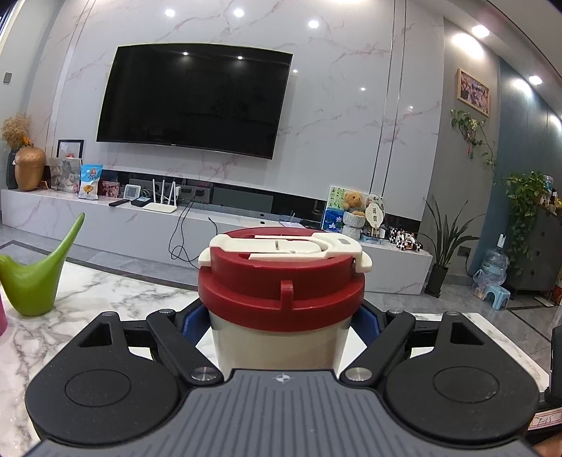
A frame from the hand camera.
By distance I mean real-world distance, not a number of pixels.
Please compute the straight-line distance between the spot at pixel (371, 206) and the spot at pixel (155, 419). 1676 millimetres
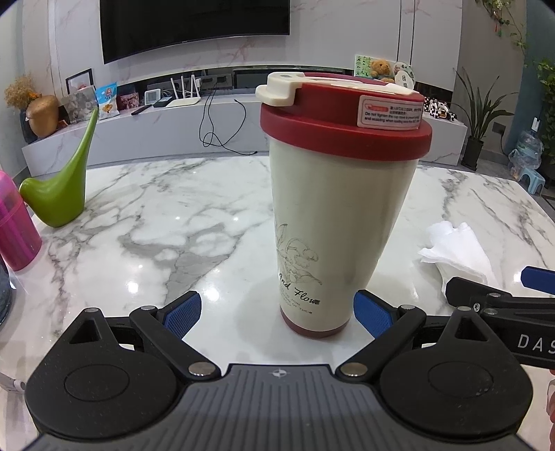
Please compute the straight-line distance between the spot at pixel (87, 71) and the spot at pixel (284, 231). 2022 millimetres
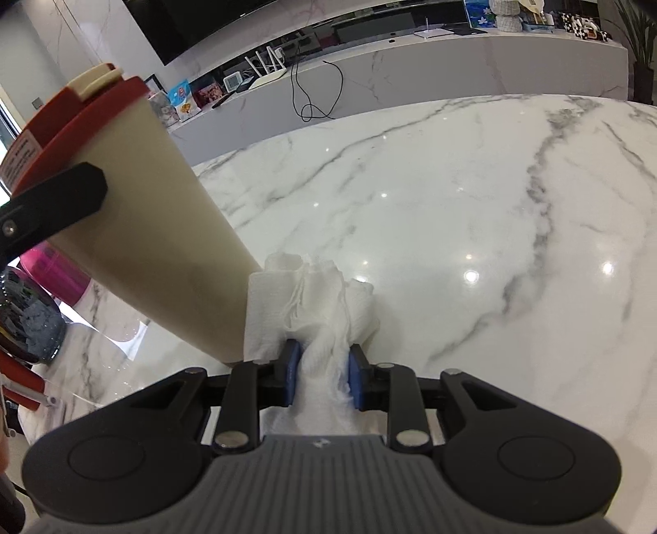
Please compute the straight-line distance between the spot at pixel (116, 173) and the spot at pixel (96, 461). 93 millimetres
